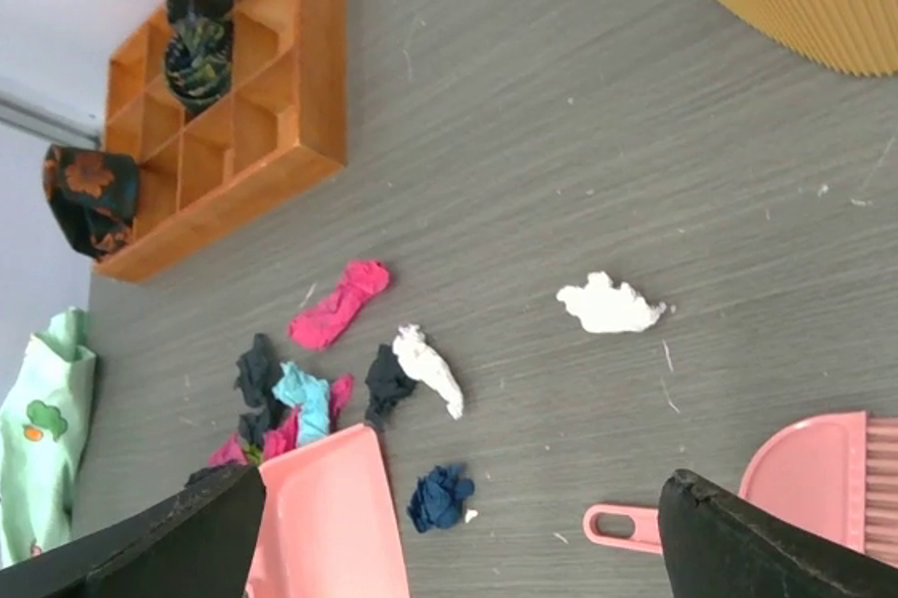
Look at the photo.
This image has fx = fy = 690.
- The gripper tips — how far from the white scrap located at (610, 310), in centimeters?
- 23 cm
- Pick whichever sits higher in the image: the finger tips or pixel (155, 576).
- the finger tips
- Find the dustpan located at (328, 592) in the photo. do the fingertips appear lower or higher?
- higher
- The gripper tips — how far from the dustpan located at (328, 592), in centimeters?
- 37 cm
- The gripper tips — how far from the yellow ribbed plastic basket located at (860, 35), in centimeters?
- 28 cm
